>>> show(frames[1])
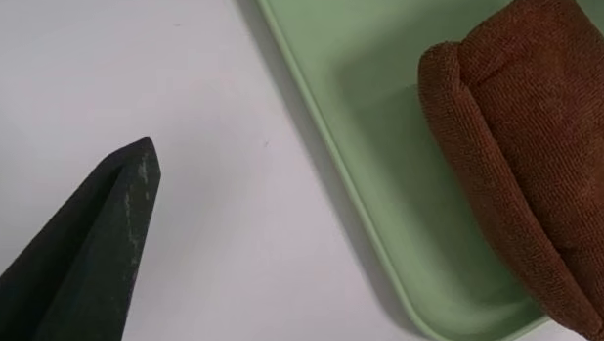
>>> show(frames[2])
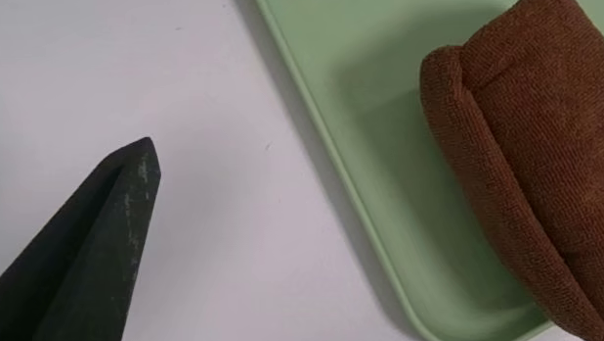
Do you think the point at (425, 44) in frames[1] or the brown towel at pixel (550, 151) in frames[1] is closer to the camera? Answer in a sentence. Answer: That would be the brown towel at pixel (550, 151) in frames[1].
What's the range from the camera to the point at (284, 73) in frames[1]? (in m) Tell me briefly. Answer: Estimated at 0.272 m.
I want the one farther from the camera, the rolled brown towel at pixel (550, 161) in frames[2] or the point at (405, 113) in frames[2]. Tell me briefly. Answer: The point at (405, 113) in frames[2], by depth.
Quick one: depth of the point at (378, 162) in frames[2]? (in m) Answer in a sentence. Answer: The camera is 0.268 m from the point at (378, 162) in frames[2].
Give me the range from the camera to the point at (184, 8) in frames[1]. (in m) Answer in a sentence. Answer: I'd estimate 0.271 m.
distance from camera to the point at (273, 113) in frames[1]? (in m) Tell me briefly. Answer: Approximately 0.270 m.
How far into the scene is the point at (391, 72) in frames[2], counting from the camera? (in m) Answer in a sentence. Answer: The camera is 0.273 m from the point at (391, 72) in frames[2].
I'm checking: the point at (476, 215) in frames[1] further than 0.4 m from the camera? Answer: No
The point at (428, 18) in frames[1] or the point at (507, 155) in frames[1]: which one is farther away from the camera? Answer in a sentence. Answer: I'd go with the point at (428, 18) in frames[1].
